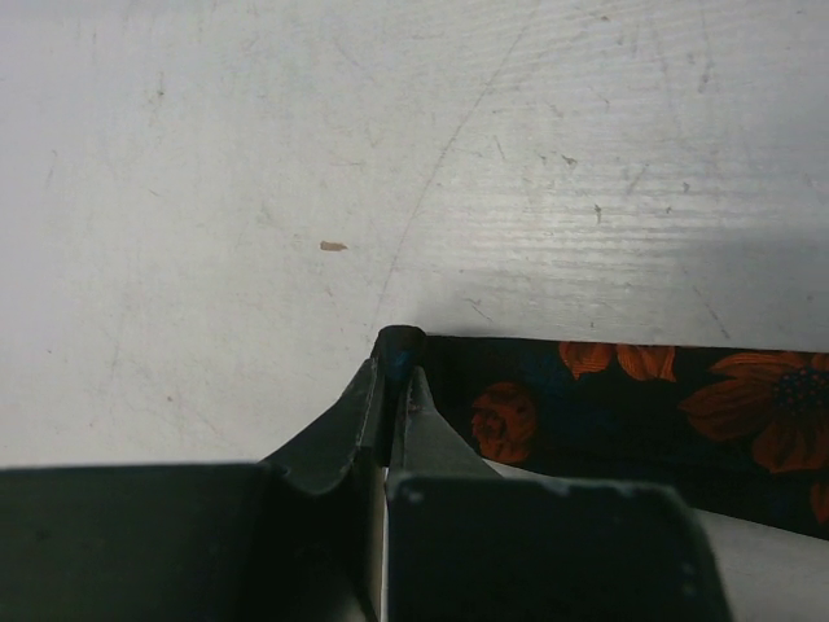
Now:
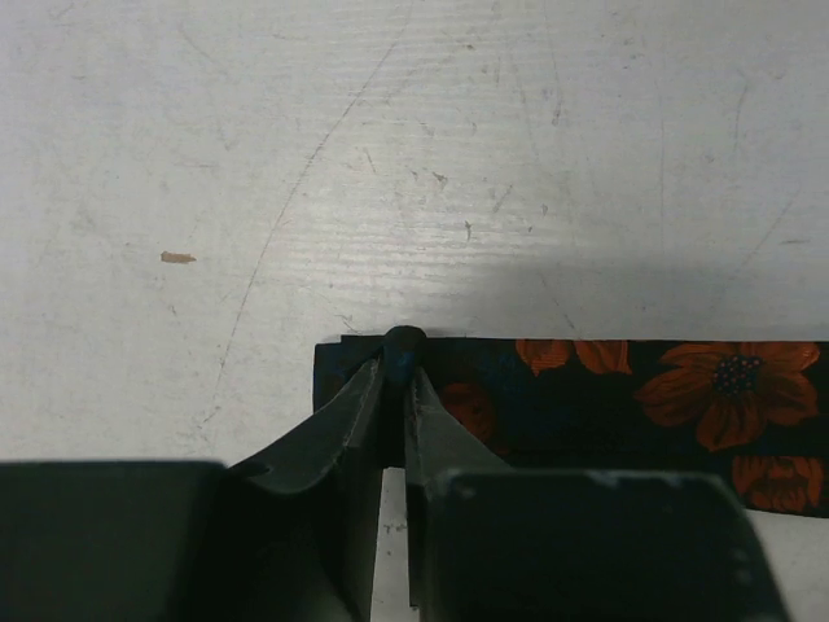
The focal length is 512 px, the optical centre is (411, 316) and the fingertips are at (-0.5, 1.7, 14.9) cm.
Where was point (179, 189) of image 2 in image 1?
[334, 186]
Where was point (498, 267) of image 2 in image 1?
[629, 252]
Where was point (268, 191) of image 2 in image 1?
[407, 183]
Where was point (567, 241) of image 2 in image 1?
[713, 223]
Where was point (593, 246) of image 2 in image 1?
[746, 227]
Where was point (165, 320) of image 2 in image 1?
[323, 301]
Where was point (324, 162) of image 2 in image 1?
[456, 153]
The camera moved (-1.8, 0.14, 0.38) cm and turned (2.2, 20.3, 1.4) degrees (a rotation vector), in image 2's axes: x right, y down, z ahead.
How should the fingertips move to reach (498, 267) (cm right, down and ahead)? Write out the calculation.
In image 1: (629, 252)
Lens distortion: small
Corrected for the turn = (629, 252) rotated by (-2.2, -20.3, -1.4) degrees = (434, 274)
Shift in x = 434 - 498 = -64 px
Pixels from centre = 434 - 411 = 23 px
Depth = (focal length · move right - pixels from centre · move ahead) / shift = (512 · (-1.8) - 23 · 0.38) / (-64) = (-921.6 - 8.74) / (-64) = -930.34 / (-64) = 14.5 cm
Right of the camera = (x - centre x) · depth / focal length = (498 - 411) · 14.5 / 512 = 2.5 cm
Down from the camera = (y - centre y) · depth / focal length = (267 - 316) · 14.5 / 512 = -1.4 cm
From the fingertips = (right, down, depth) - fingertips = (2.5, -1.4, 14.5) - (-0.5, 1.7, 14.9) = (3.0, -3.1, -0.4) cm
If I closed now, would that point be between the fingertips? no
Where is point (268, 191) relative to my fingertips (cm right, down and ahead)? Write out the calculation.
In image 1: (407, 183)
Lens distortion: small
Corrected for the turn = (407, 183) rotated by (-2.2, -20.3, -1.4) degrees = (215, 198)
Shift in x = 215 - 268 = -53 px
Pixels from centre = 215 - 411 = -196 px
Depth = (focal length · move right - pixels from centre · move ahead) / shift = (512 · (-1.8) - (-196) · 0.38) / (-53) = (-921.6 - (-74.48)) / (-53) = -847.12 / (-53) = 16.0 cm
Right of the camera = (x - centre x) · depth / focal length = (268 - 411) · 16.0 / 512 = -4.5 cm
Down from the camera = (y - centre y) · depth / focal length = (191 - 316) · 16.0 / 512 = -3.9 cm
From the fingertips = (right, down, depth) - fingertips = (-4.5, -3.9, 16.0) - (-0.5, 1.7, 14.9) = (-4.0, -5.6, 1.1) cm
If I closed now, would that point be between the fingertips? no
